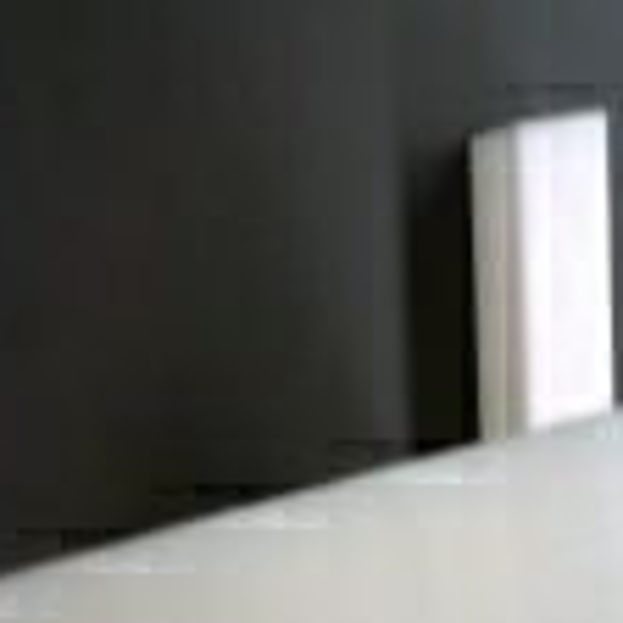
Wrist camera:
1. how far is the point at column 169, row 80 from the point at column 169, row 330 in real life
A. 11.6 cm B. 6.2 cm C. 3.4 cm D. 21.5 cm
C
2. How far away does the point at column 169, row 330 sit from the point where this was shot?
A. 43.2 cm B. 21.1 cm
B
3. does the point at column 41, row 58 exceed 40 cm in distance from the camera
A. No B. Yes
A
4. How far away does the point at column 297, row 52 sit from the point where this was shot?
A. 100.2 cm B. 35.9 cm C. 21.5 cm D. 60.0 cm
C
